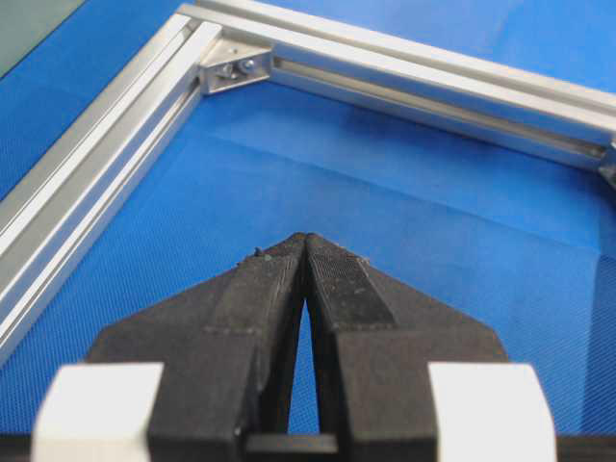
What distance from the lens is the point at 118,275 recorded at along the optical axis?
246 mm

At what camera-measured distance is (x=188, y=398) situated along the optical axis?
2.54 inches

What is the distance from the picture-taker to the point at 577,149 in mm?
287

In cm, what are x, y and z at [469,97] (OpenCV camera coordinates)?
(8.0, -6.0, 28.5)

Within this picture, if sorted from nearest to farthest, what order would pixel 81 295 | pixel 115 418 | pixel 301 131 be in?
pixel 115 418, pixel 81 295, pixel 301 131

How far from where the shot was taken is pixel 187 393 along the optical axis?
0.214ft

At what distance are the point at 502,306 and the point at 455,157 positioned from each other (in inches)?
3.26

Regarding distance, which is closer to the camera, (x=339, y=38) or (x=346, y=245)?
(x=346, y=245)

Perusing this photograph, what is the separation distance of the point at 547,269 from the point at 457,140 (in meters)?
0.080

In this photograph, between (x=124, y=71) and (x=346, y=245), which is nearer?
(x=346, y=245)

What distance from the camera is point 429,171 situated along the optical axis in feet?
0.947

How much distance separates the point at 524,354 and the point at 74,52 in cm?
27.2

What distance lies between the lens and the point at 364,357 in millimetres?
71

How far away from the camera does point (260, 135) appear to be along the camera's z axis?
0.981ft

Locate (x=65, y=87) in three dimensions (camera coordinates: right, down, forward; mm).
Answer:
(-119, -72, 316)

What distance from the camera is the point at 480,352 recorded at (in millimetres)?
71

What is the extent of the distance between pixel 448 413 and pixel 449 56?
0.260 meters

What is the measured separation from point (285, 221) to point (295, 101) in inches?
3.11

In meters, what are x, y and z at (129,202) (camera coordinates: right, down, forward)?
(-0.074, -0.011, 0.270)

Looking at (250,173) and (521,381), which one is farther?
(250,173)

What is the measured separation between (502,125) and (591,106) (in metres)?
0.040

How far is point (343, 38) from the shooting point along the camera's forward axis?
30.3 cm

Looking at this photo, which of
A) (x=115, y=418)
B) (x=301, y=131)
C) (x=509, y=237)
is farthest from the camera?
(x=301, y=131)
